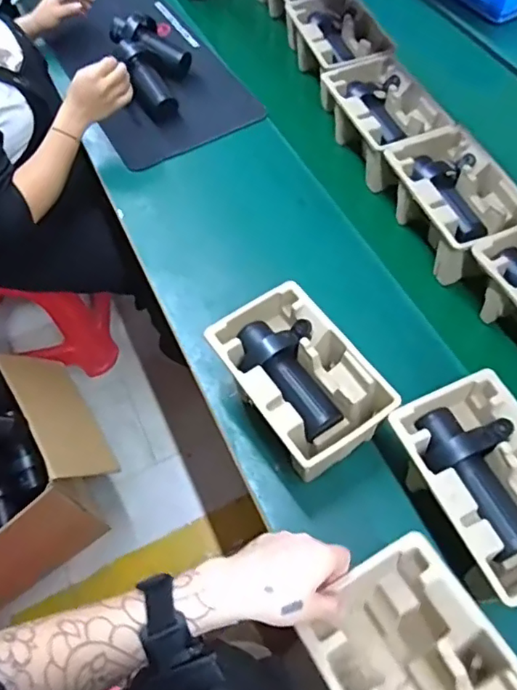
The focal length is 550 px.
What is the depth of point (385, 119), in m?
0.927
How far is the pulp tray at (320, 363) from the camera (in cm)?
71.0
